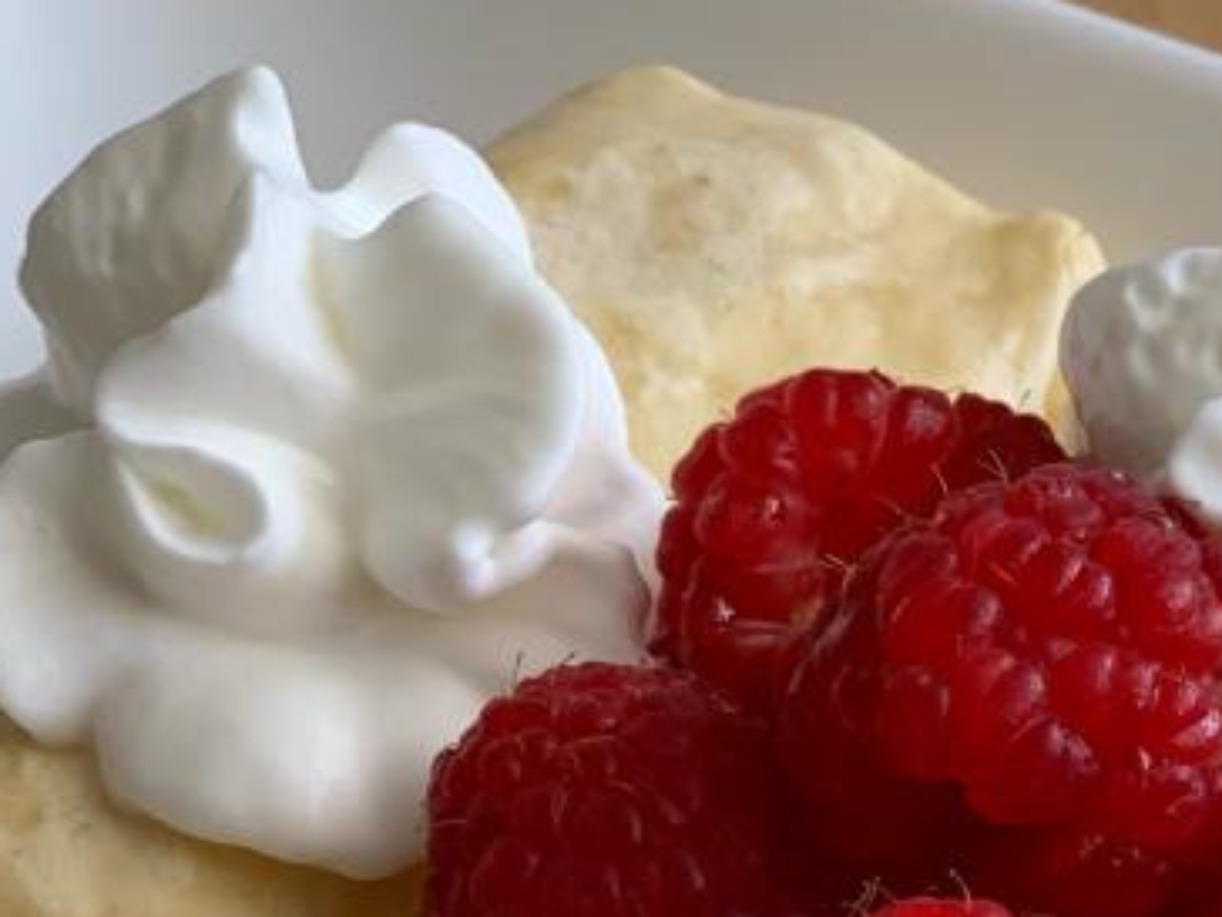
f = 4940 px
<question>Please verify whether the lens is less than 20 inches from the swirled whipped cream peak at (283, 478).
[A] Yes
[B] No</question>
<answer>A</answer>
<question>Estimate how far from the lens the point at (149, 559) is.
[A] 3 inches
[B] 10 inches
[C] 6 inches
[D] 19 inches</question>
<answer>B</answer>
<question>please estimate depth for the point at (663, 327)
[A] 12 inches
[B] 24 inches
[C] 47 inches</question>
<answer>A</answer>
